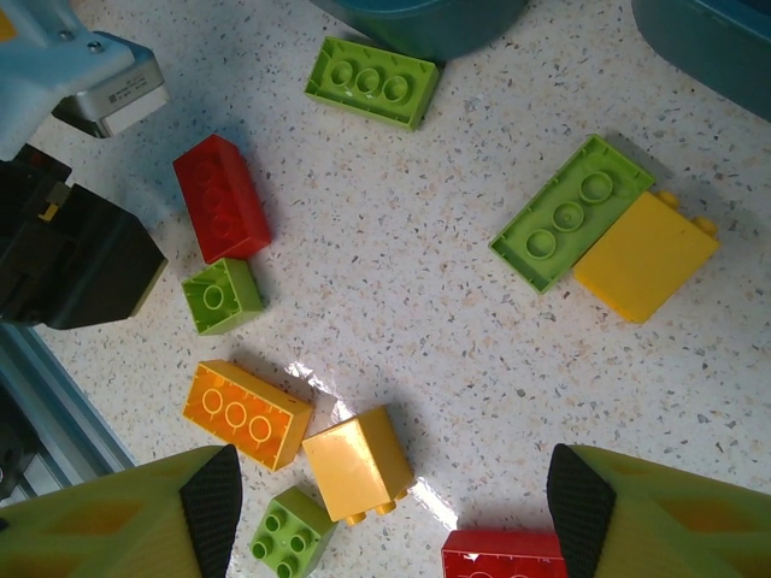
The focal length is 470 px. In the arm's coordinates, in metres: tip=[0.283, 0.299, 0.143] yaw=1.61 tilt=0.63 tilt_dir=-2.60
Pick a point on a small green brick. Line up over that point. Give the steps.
Small green brick: at (286, 538)
Going straight down, the gripper lands at: (489, 390)
Offset right in the image ≈ -0.098 m
Offset up in the image ≈ -0.073 m
Image right, in the arm's axes = (cos(yaw), sin(yaw)) = (cos(1.61), sin(1.61)) = (-0.039, 0.999)
Image up, in the arm's axes = (-sin(yaw), cos(yaw)) = (-0.999, -0.039)
Move = offset right × image right + offset up × image up = -0.098 × (-0.039, 0.999) + (-0.073) × (-0.999, -0.039) = (0.077, -0.095) m
Goal = tip + move = (0.283, 0.299) + (0.077, -0.095) = (0.360, 0.204) m
Distance to move = √(0.077² + (-0.095)²) = 0.122 m
Lined up to begin with (within 0.02 m)? 0.122 ≥ 0.02, so no
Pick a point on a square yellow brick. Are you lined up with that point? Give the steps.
Square yellow brick: at (358, 464)
Going straight down, the gripper lands at: (489, 390)
Offset right in the image ≈ -0.053 m
Offset up in the image ≈ -0.030 m
Image right, in the arm's axes = (cos(yaw), sin(yaw)) = (cos(1.61), sin(1.61)) = (-0.039, 0.999)
Image up, in the arm's axes = (-sin(yaw), cos(yaw)) = (-0.999, -0.039)
Move = offset right × image right + offset up × image up = -0.053 × (-0.039, 0.999) + (-0.030) × (-0.999, -0.039) = (0.032, -0.052) m
Goal = tip + move = (0.283, 0.299) + (0.032, -0.052) = (0.315, 0.247) m
Distance to move = √(0.032² + (-0.052)²) = 0.061 m
Lined up (within 0.02 m)? 0.061 ≥ 0.02, so no
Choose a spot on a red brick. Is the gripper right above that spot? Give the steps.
Red brick: at (500, 556)
Going straight down, the gripper lands at: (489, 390)
Offset right in the image ≈ 0.005 m
Offset up in the image ≈ -0.066 m
Image right, in the arm's axes = (cos(yaw), sin(yaw)) = (cos(1.61), sin(1.61)) = (-0.039, 0.999)
Image up, in the arm's axes = (-sin(yaw), cos(yaw)) = (-0.999, -0.039)
Move = offset right × image right + offset up × image up = 0.005 × (-0.039, 0.999) + (-0.066) × (-0.999, -0.039) = (0.066, 0.008) m
Goal = tip + move = (0.283, 0.299) + (0.066, 0.008) = (0.349, 0.307) m
Distance to move = √(0.066² + 0.008²) = 0.066 m
Lined up (within 0.02 m)? 0.066 ≥ 0.02, so no
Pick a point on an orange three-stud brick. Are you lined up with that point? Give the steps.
Orange three-stud brick: at (247, 413)
Going straight down, the gripper lands at: (489, 390)
Offset right in the image ≈ -0.118 m
Offset up in the image ≈ -0.012 m
Image right, in the arm's axes = (cos(yaw), sin(yaw)) = (cos(1.61), sin(1.61)) = (-0.039, 0.999)
Image up, in the arm's axes = (-sin(yaw), cos(yaw)) = (-0.999, -0.039)
Move = offset right × image right + offset up × image up = -0.118 × (-0.039, 0.999) + (-0.012) × (-0.999, -0.039) = (0.017, -0.117) m
Goal = tip + move = (0.283, 0.299) + (0.017, -0.117) = (0.300, 0.182) m
Distance to move = √(0.017² + (-0.117)²) = 0.118 m
Lined up (within 0.02 m)? 0.118 ≥ 0.02, so no
